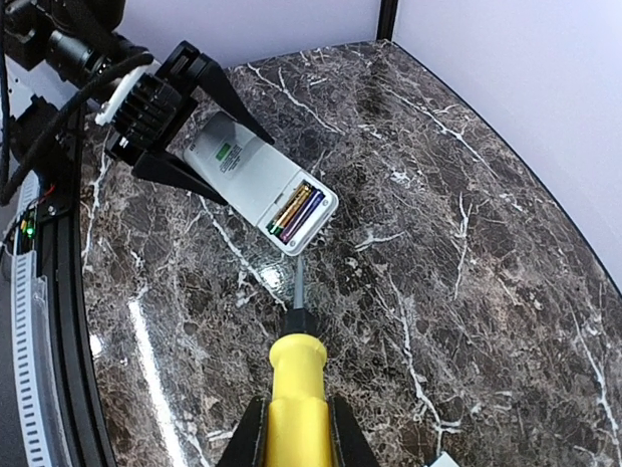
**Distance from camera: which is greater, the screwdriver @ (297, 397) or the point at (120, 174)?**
The point at (120, 174).

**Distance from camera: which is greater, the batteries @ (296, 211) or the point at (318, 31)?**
The point at (318, 31).

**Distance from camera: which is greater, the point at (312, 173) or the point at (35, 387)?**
The point at (312, 173).

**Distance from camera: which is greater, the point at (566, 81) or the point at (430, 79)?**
The point at (430, 79).

